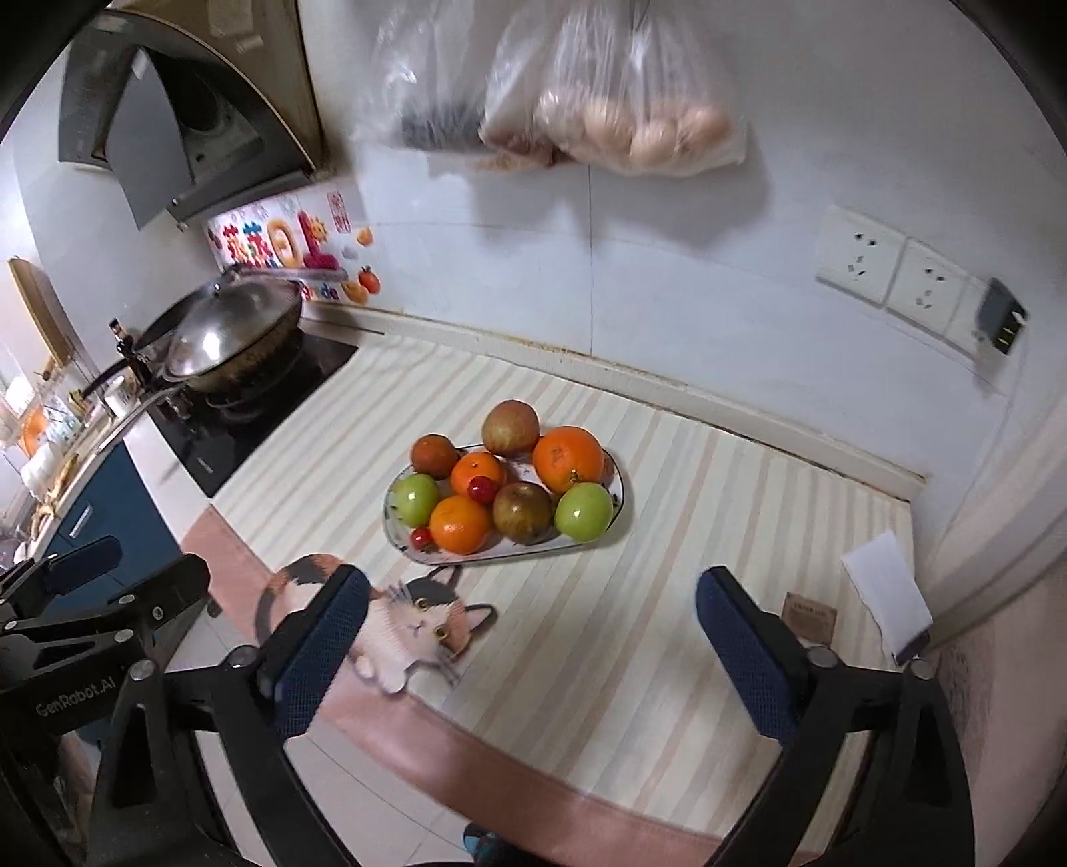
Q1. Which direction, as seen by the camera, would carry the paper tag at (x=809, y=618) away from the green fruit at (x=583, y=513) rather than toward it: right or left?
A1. right

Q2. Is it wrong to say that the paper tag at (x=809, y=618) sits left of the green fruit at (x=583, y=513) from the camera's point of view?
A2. yes

